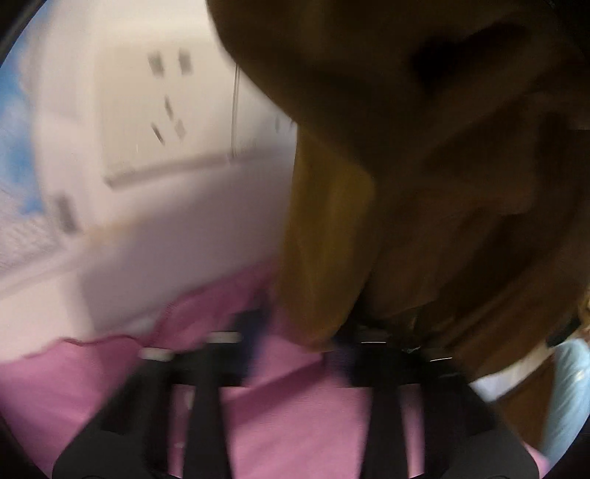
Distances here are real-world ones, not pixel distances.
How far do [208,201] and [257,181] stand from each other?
0.061 metres

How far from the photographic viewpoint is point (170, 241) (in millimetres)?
199

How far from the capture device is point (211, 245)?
233 mm

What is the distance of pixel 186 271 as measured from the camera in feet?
0.707

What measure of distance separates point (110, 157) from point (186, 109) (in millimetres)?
74

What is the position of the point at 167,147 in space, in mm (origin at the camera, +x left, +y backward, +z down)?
(107, -156, -76)

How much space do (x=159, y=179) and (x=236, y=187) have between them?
0.084 metres

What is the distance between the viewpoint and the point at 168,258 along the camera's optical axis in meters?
0.200

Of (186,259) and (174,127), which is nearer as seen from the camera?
(174,127)

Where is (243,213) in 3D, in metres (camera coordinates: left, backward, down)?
(0.059, -0.250, -0.029)

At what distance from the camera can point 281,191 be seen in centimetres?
27.2

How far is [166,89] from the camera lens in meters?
0.128

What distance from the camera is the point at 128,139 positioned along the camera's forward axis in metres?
0.128

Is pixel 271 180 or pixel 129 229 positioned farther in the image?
pixel 271 180

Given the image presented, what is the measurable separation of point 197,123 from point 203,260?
139 millimetres

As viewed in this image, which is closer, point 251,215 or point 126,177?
point 126,177

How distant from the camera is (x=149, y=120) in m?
0.133

